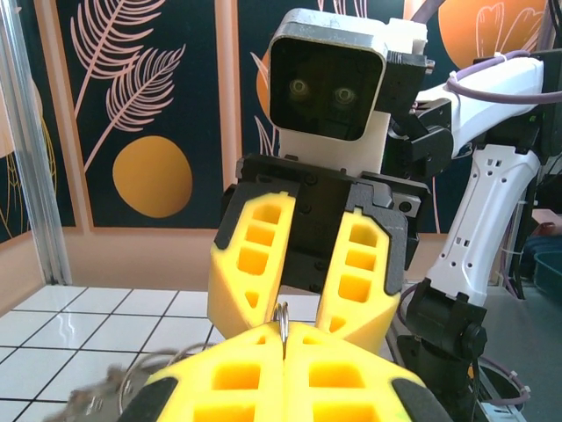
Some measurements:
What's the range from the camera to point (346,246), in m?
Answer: Approx. 0.131 m
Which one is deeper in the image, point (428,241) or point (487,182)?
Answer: Point (428,241)
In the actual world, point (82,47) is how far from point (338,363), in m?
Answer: Approx. 0.816 m
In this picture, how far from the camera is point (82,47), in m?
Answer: Approx. 0.683 m
